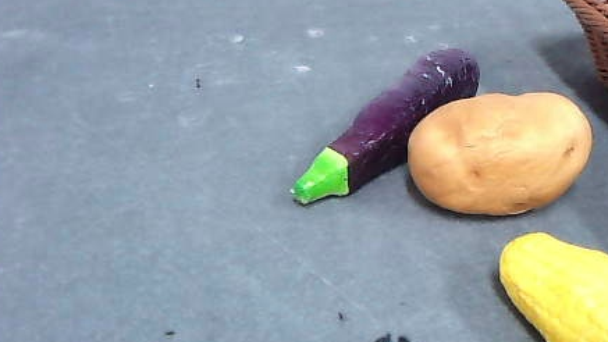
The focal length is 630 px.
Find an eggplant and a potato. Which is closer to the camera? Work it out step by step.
Eggplant: at (370, 149), depth ≈ 34.6 cm
Potato: at (494, 153), depth ≈ 30.0 cm
Compare the depths: 30.0 < 34.6
Answer: potato
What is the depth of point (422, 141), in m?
0.314
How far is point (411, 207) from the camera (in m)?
0.343
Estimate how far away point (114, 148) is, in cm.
38.7
